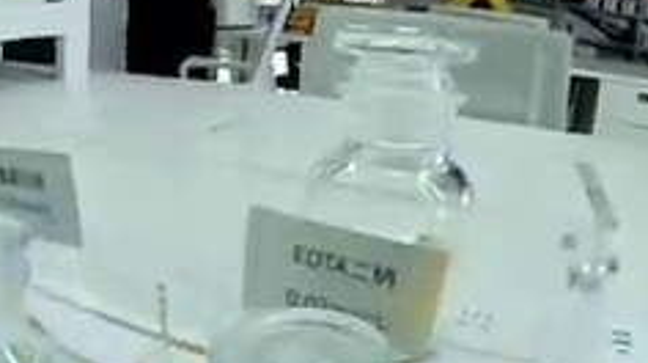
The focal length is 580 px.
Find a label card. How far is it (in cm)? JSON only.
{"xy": [303, 265], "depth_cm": 13.6}
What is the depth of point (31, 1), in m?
0.87
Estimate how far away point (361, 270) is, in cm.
13.2
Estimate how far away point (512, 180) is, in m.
0.56
